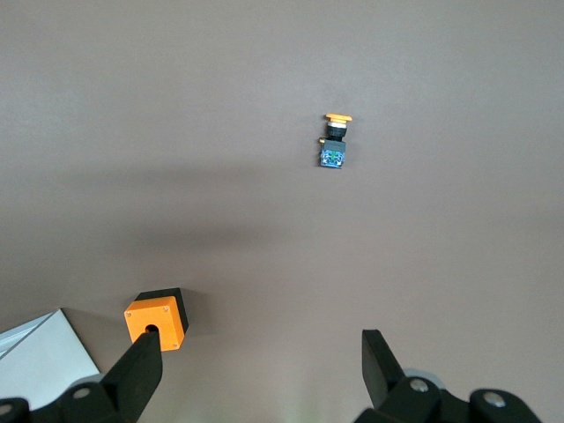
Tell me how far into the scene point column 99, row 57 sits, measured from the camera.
Approximately 49.0cm

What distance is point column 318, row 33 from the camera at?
Approximately 48.6cm

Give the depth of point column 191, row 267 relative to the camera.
Approximately 57.3cm

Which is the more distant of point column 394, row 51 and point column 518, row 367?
Point column 518, row 367

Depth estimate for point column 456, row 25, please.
Approximately 48.5cm

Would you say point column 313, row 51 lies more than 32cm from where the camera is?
Yep

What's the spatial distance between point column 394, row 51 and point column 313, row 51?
Approximately 11.8cm

